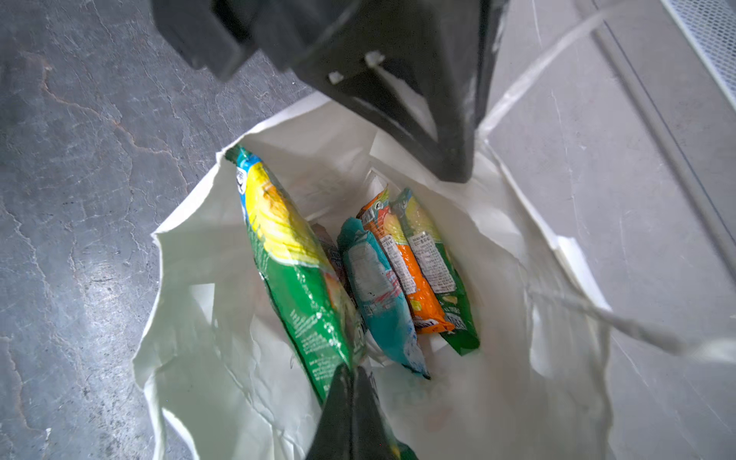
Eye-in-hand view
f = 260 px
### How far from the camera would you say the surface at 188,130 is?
34.8 centimeters.

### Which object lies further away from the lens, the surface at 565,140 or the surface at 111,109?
The surface at 565,140.

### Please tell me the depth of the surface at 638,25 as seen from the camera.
33.1 centimeters.

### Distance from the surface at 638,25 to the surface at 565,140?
14.2 centimeters.

